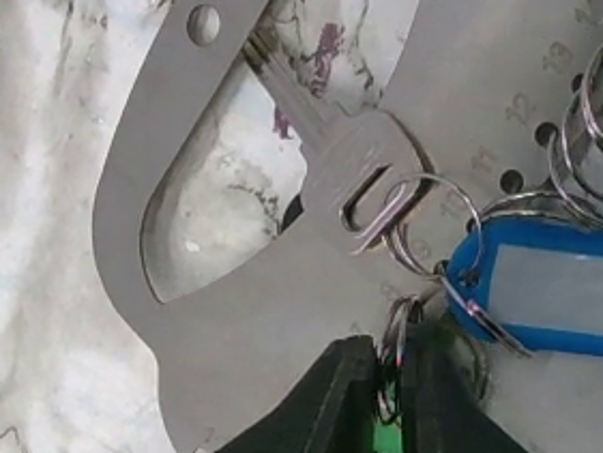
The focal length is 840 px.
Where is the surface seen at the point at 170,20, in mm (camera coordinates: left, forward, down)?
(27, 183, -43)

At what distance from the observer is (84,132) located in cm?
20.0

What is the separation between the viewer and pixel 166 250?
0.195 metres

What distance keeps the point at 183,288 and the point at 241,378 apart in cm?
2.5

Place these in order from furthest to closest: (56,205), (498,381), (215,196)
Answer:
(56,205)
(215,196)
(498,381)

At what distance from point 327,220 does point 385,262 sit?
15mm

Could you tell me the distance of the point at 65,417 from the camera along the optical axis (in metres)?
0.220

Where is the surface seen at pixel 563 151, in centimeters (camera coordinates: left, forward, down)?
(-4.5, 13.9, -1.3)

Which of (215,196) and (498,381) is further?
(215,196)

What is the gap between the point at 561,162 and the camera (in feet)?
0.459

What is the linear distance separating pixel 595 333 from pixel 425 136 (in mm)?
46

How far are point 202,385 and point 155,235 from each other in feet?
0.115

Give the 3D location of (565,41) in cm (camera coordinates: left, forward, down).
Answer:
(-4.3, 13.5, -3.1)

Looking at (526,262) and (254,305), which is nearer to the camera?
(526,262)

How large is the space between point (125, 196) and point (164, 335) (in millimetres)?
32

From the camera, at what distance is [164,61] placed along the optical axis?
18.6 cm

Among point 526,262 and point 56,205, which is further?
point 56,205

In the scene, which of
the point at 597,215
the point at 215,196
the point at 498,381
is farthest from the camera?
the point at 215,196

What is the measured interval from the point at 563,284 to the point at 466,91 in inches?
1.49

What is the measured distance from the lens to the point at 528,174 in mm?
142

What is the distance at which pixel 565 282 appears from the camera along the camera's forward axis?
0.142 m

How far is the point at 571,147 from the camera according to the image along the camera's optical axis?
13.8 cm

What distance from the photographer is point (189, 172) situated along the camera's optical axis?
188 millimetres
